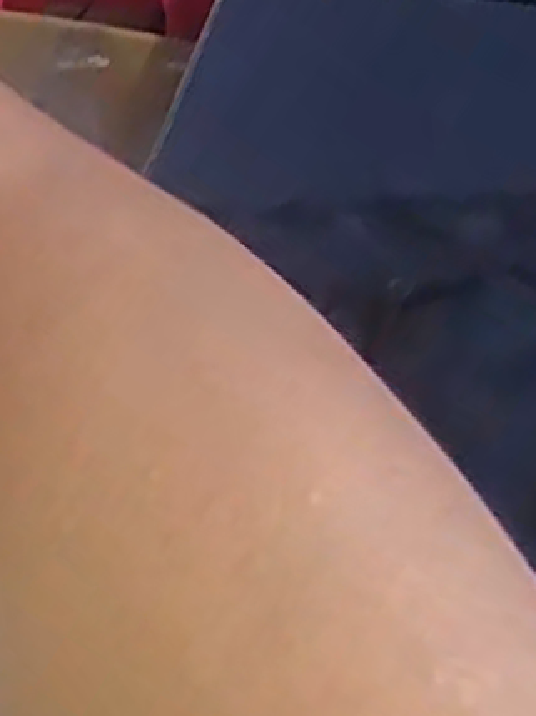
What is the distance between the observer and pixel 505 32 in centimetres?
47.6

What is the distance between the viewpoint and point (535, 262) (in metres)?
0.361

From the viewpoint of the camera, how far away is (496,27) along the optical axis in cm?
47.4

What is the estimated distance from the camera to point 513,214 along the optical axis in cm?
37.5

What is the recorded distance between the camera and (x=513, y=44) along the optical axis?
47.9 cm

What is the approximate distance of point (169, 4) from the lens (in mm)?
1057
